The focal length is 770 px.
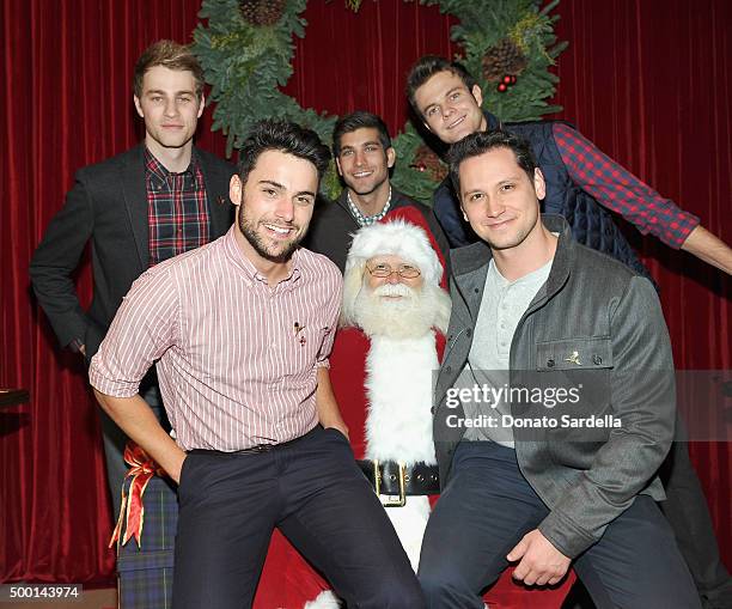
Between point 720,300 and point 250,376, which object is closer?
point 250,376

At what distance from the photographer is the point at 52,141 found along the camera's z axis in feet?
12.1

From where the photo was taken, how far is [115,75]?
146 inches

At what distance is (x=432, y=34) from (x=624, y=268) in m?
2.22

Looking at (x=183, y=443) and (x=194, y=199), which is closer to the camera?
(x=183, y=443)

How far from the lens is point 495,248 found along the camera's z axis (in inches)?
95.9

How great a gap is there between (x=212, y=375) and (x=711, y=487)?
3.13 metres

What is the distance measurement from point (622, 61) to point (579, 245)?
2.23 metres

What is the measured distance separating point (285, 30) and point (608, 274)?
211 cm

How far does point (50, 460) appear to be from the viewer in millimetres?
3764

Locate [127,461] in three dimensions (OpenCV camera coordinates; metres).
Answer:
(-0.84, 0.55, 2.72)

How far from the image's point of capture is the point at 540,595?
89.7 inches

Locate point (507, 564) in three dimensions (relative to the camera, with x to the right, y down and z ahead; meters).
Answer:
(0.42, 0.76, 2.26)

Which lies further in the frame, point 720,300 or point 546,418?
point 720,300

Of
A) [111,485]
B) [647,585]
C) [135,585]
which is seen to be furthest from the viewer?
[111,485]

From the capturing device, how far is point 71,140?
3.70 m

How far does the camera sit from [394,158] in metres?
3.68

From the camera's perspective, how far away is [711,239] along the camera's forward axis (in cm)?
281

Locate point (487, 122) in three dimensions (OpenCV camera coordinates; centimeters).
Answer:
(51, -77, 327)

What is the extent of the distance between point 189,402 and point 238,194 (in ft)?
2.18

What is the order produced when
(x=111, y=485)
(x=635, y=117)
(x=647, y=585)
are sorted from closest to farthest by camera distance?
(x=647, y=585)
(x=111, y=485)
(x=635, y=117)

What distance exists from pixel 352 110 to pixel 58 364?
76.4 inches

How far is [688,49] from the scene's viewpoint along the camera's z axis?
4211 millimetres
